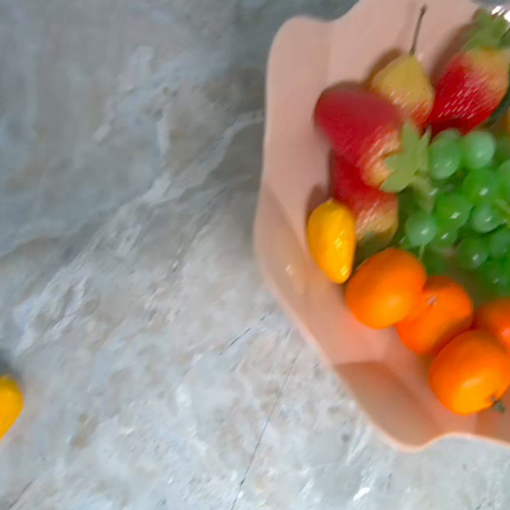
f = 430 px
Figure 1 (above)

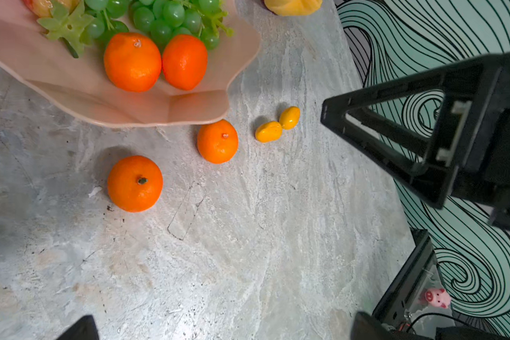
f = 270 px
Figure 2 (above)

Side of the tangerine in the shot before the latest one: right.
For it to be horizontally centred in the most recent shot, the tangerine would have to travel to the right.
